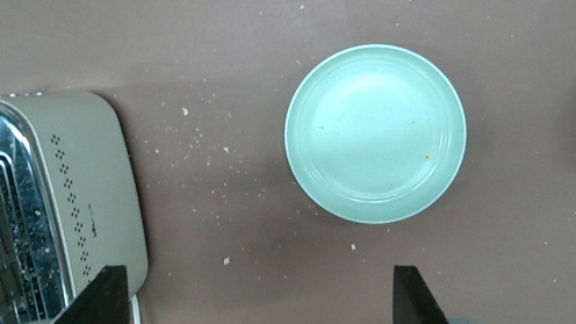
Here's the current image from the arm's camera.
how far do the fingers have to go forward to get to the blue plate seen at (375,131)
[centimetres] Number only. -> 35.4
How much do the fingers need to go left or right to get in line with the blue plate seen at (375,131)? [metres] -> 0.107 right
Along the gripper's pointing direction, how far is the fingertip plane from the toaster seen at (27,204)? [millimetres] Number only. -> 189
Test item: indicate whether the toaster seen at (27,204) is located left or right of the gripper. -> left
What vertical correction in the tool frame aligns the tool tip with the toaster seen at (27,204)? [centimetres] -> 3.4 down
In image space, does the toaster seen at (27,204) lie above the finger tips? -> yes
